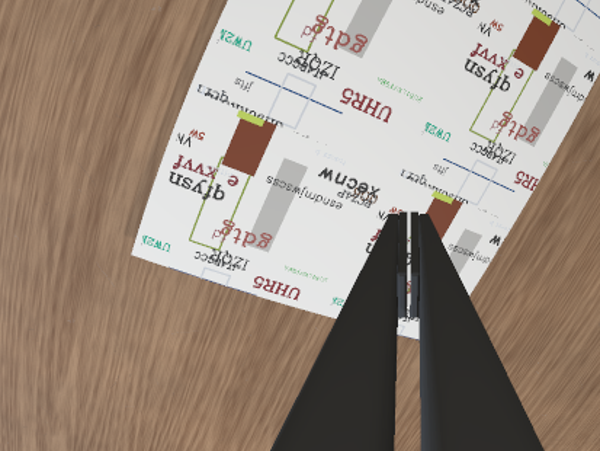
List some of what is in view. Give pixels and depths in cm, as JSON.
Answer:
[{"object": "book", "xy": [394, 64], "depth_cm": 19.9}]

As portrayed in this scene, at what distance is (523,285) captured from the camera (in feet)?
0.889

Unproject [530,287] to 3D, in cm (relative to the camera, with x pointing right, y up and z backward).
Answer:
(12.9, -3.6, -27.2)

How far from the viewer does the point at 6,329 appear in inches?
9.77

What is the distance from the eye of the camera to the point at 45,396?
10.65 inches

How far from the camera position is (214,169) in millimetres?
212

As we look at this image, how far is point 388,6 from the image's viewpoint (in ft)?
0.617

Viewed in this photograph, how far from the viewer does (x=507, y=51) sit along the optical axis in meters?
0.200

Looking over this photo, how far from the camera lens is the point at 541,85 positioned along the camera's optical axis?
8.19 inches

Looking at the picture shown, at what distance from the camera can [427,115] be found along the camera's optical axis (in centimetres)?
21.0
